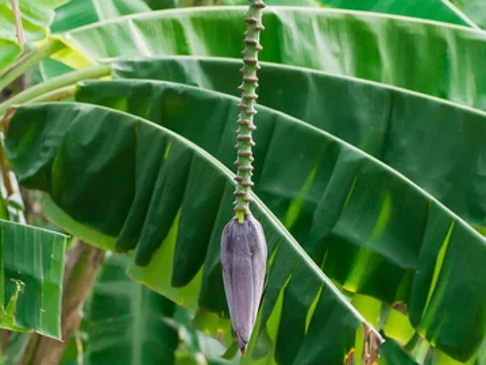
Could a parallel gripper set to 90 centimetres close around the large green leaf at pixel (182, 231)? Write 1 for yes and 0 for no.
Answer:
1
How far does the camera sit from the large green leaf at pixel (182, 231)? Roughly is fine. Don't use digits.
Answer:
three hundred ninety-seven centimetres
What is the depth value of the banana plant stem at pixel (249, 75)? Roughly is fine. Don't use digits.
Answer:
two hundred eighty centimetres
